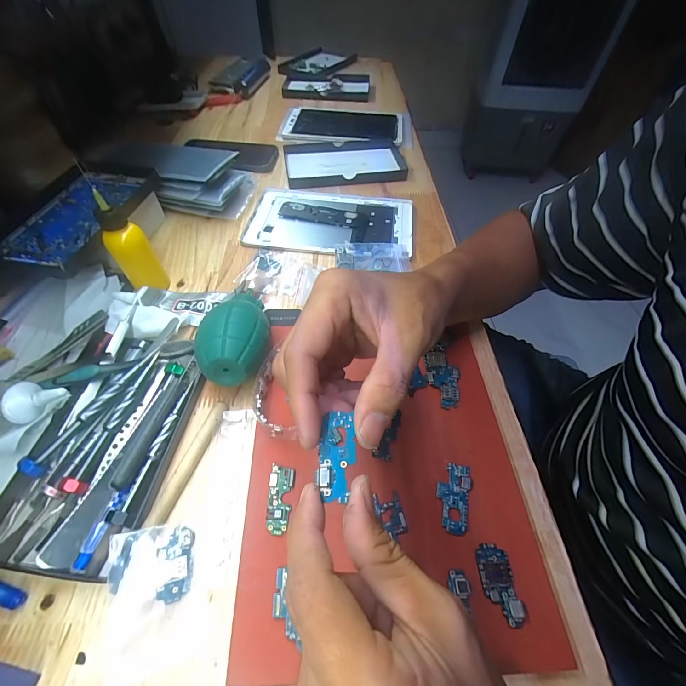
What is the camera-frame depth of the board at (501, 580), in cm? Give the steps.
Opposite edges: (484, 543), (515, 628)
Actual span parallel to the image plane ~ 5.6 cm
Span in pixels = sqrt((515 - 484)**2 + (628 - 543)**2) = 90 px
Focal length ~ 330 px
Depth = focal length * actual span / span in pixels = 330 * 5.6 / 90 = 20.5 cm
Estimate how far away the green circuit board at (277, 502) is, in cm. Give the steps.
Opposite edges: (283, 466), (275, 536)
Actual span parallel to the image plane ~ 4.9 cm
Span in pixels = sqrt((283 - 275)**2 + (536 - 466)**2) = 70 px
Depth = focal length * actual span / span in pixels = 330 * 4.9 / 70 = 23.1 cm
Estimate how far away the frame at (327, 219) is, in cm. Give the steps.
Opposite edges: (250, 218), (413, 231)
Actual span parallel to the image plane ~ 21.7 cm
Span in pixels = sqrt((413 - 250)**2 + (231 - 218)**2) = 164 px
Depth = focal length * actual span / span in pixels = 330 * 21.7 / 164 = 43.7 cm
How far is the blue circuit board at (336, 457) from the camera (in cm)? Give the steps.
Opposite edges: (341, 411), (332, 503)
Actual span parallel to the image plane ~ 4.5 cm
Span in pixels = sqrt((341 - 332)**2 + (503 - 411)**2) = 92 px
Depth = focal length * actual span / span in pixels = 330 * 4.5 / 92 = 16.1 cm
